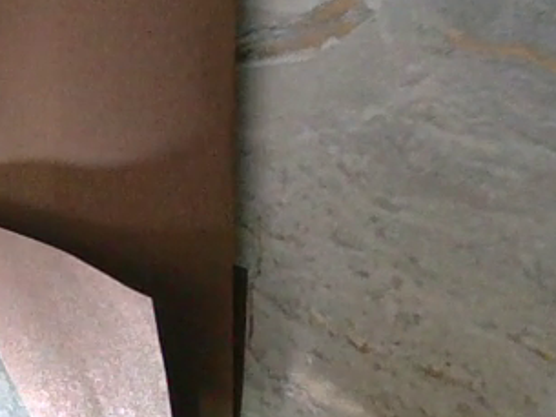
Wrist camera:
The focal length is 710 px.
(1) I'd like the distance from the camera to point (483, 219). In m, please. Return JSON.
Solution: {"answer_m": 0.094}
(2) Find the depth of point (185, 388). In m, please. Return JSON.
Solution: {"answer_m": 0.121}
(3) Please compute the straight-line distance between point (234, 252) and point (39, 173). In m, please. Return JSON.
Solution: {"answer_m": 0.047}
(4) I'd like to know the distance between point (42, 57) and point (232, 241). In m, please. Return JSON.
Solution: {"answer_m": 0.053}
